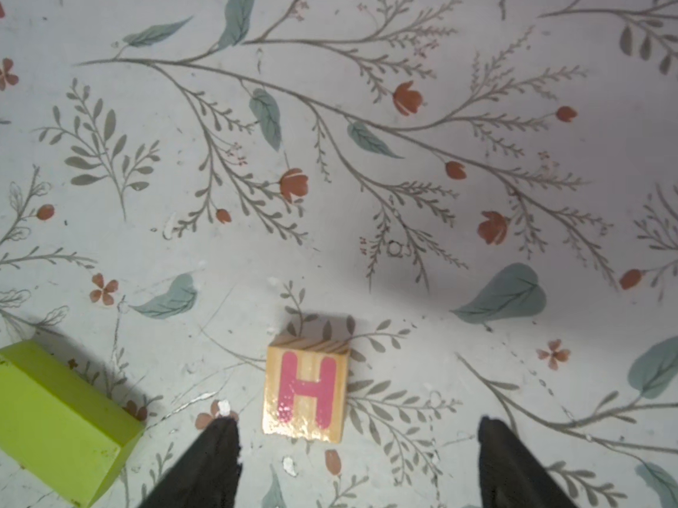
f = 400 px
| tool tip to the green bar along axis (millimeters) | 39 |
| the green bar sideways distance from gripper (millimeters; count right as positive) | -114 |
